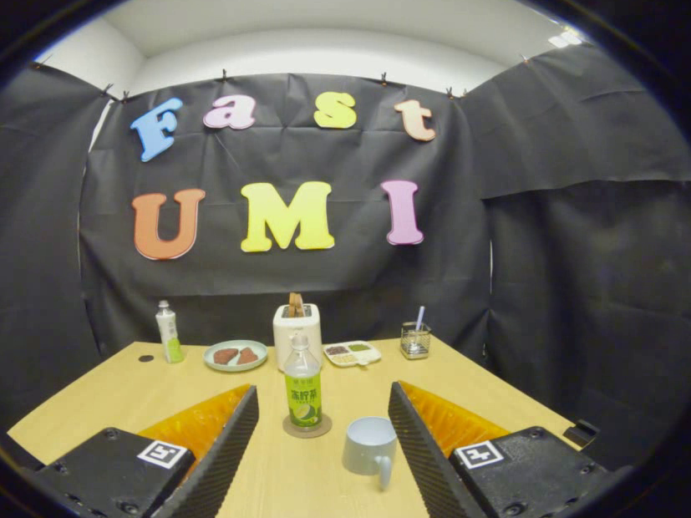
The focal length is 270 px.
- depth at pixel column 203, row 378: 55 cm
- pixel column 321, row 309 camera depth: 97 cm
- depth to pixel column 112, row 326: 75 cm
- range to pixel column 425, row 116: 114 cm
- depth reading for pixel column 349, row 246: 101 cm
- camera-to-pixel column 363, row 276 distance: 100 cm
